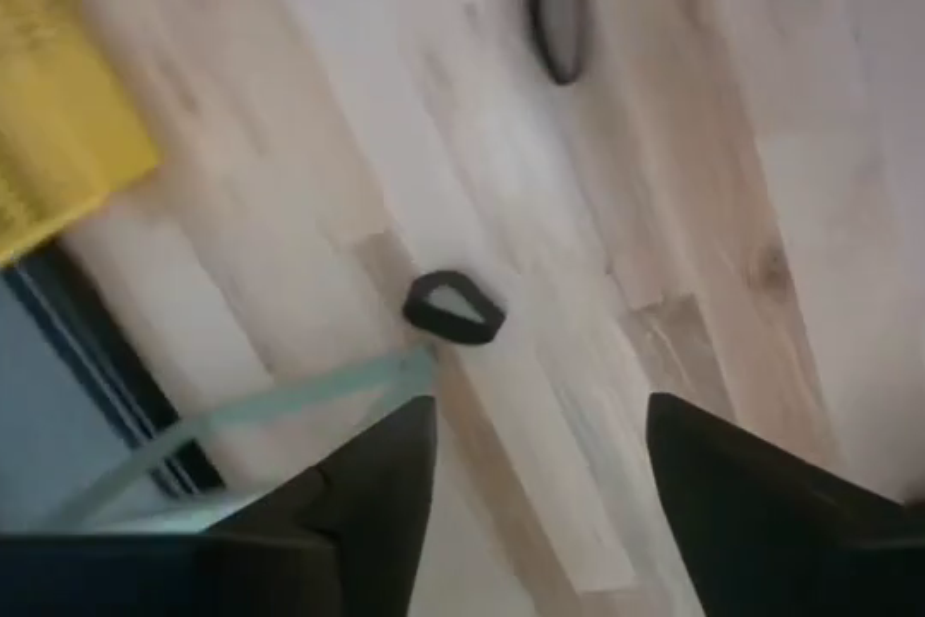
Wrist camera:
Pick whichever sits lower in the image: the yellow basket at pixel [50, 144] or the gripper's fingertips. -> the gripper's fingertips
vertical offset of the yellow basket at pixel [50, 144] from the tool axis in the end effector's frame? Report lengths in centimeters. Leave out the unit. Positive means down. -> -3.8
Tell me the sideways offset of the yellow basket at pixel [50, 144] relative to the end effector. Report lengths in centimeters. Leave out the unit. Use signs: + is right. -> -27.9
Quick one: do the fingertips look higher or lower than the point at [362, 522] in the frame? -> higher
